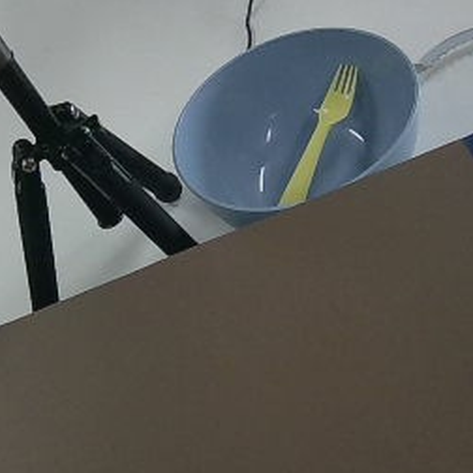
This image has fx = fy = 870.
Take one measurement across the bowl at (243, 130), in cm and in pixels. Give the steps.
Physical span: about 19.5 cm
Edge pixels: (175, 168), (414, 67)
Apparent span = sqrt((414 - 175)^2 + (168 - 67)^2) = 259 px
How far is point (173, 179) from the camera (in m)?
0.77
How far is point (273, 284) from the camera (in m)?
0.57
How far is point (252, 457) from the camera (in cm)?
50.4
